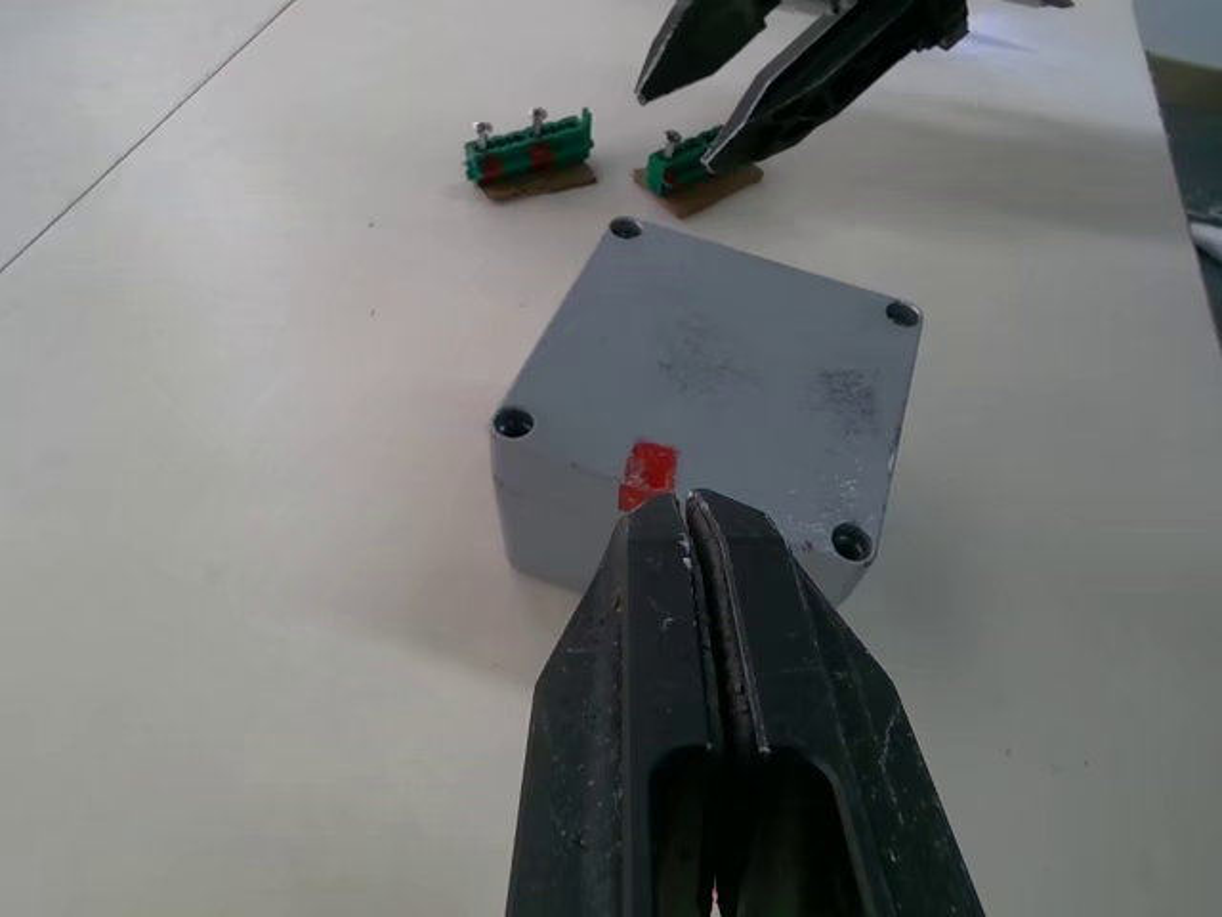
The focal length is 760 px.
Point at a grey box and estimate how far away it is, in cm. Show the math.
Location: (694, 363)
Edge pixels: (518, 379), (889, 486)
Apparent span = sqrt((889 - 518)^2 + (486 - 379)^2) = 386 px
Actual span ≈ 7.7 cm
Distance = focal length * actual span / apparent span = 760 * 7.7 / 386 = 15.2 cm
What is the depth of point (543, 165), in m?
0.276
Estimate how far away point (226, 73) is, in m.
0.315
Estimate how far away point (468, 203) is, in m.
0.272
